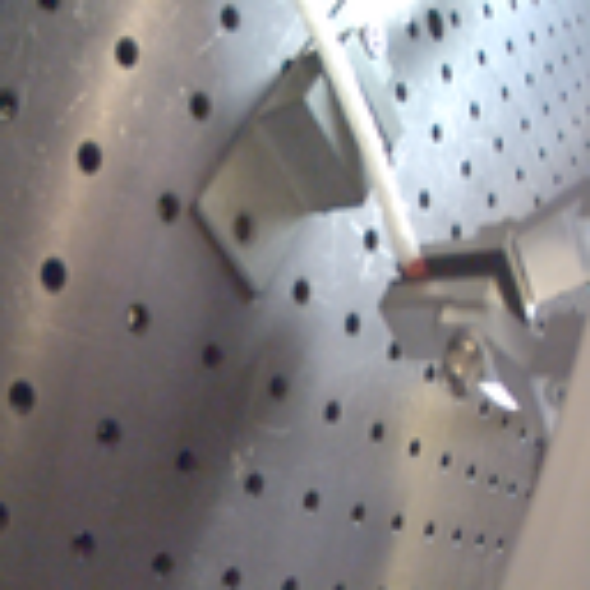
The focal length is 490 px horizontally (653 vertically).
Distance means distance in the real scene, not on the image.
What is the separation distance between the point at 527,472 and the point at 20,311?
270mm

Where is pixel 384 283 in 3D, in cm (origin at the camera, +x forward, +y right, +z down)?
(18.1, 3.2, -0.4)

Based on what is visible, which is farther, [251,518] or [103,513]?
[251,518]

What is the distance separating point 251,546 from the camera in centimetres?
14.9

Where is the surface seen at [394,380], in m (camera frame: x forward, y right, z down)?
(0.186, 0.037, 0.024)

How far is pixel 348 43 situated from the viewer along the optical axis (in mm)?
128

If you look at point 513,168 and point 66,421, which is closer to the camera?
point 66,421

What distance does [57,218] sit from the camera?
111 millimetres

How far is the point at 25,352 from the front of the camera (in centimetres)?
10.7

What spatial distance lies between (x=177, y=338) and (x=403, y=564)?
12.8 centimetres

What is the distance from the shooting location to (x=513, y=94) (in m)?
0.240

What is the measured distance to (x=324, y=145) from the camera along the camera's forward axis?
0.128 meters

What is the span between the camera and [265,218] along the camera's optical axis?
14.3 centimetres

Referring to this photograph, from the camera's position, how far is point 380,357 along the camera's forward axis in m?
0.181

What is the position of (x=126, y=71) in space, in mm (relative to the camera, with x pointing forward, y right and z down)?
(120, -46, -46)

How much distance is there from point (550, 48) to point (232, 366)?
0.264 meters

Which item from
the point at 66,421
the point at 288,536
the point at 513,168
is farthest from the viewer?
the point at 513,168

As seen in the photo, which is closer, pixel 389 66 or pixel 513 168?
pixel 389 66

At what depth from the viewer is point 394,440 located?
187 mm

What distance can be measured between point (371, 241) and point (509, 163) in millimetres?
105

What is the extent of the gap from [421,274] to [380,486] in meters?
0.081

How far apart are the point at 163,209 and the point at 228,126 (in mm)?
30

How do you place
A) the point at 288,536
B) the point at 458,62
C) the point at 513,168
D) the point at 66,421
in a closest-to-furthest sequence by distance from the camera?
the point at 66,421
the point at 288,536
the point at 458,62
the point at 513,168
